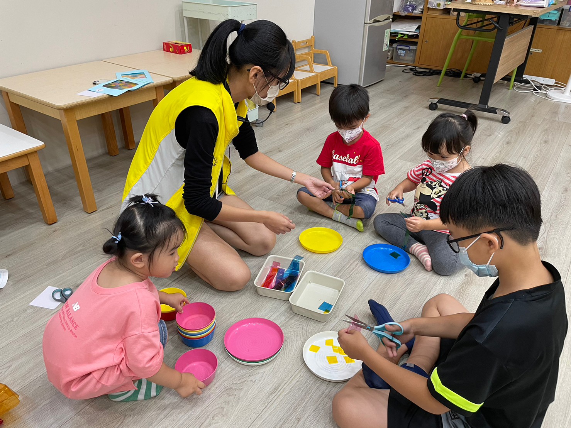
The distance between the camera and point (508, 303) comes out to one hundred two centimetres.
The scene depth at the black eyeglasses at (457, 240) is one hundred eleven centimetres.
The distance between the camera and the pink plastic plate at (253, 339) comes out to one hundred fifty-five centimetres.
